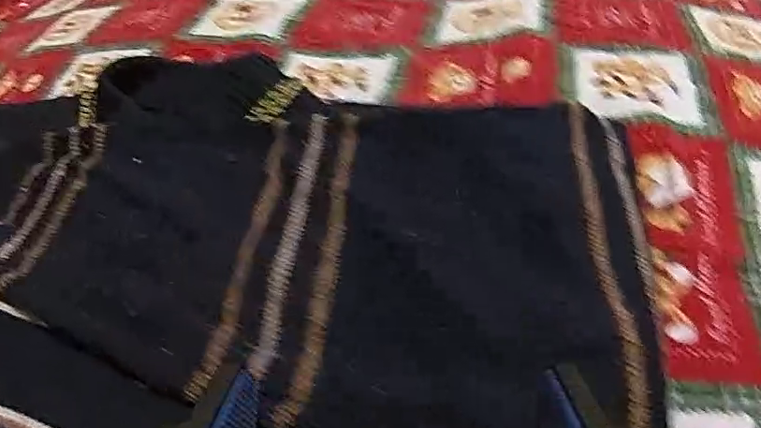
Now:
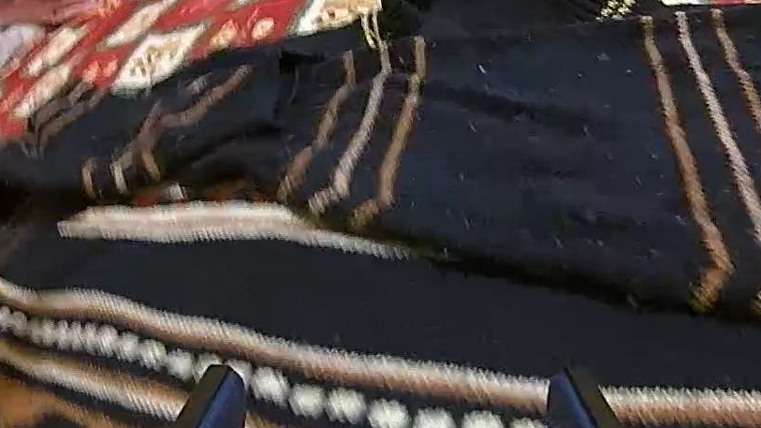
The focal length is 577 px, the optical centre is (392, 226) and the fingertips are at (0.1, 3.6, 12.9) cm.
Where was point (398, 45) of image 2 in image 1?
[84, 131]
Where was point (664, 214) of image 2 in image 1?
[196, 317]
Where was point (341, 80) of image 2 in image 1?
[40, 157]
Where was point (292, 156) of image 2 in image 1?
out of view
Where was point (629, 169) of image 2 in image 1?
[192, 272]
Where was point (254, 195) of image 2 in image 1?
out of view
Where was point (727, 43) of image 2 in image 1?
[347, 151]
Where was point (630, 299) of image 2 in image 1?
[141, 383]
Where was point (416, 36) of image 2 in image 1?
[100, 123]
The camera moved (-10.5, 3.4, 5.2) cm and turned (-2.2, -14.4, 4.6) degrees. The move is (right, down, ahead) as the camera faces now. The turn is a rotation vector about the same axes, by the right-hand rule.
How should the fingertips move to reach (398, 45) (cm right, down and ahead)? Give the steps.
Match in image 1: (84, 131)
Lens distortion: too large to triangulate
Depth ≈ 27.5 cm
Right of the camera ≈ 0.3 cm
Down from the camera ≈ -8.9 cm
From the fingertips = (right, down, depth) - fingertips = (0.3, -8.9, 27.5) - (0.1, 3.6, 12.9) = (0.2, -12.5, 14.6) cm
Between the fingers? no
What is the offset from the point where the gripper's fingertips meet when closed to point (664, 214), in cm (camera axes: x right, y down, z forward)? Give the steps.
Match in image 1: (196, 317)
Lens distortion: too large to triangulate
Depth ≈ 17.0 cm
Right of the camera ≈ 8.7 cm
Down from the camera ≈ -0.4 cm
From the fingertips = (right, down, depth) - fingertips = (8.7, -0.4, 17.0) - (0.1, 3.6, 12.9) = (8.6, -4.0, 4.1) cm
Between the fingers? no
